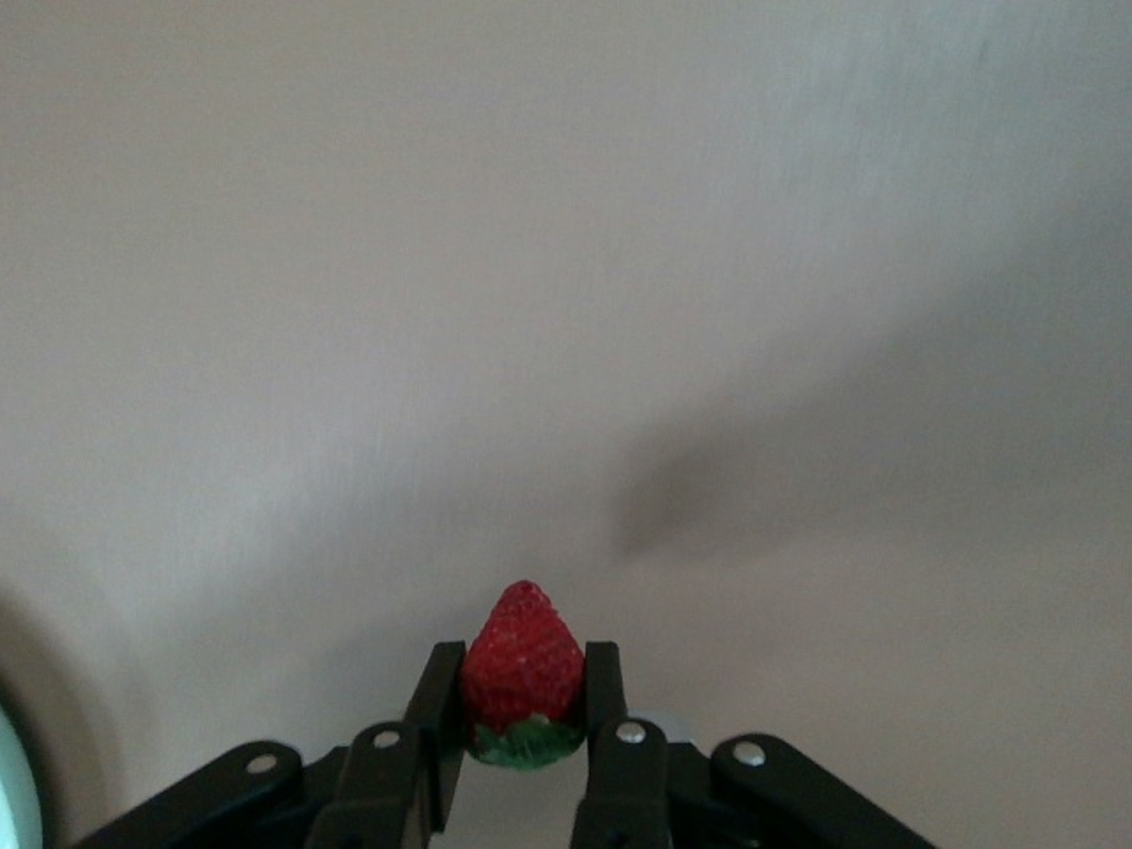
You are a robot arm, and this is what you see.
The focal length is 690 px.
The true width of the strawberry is 2.7cm.
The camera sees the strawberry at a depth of 14.6cm.
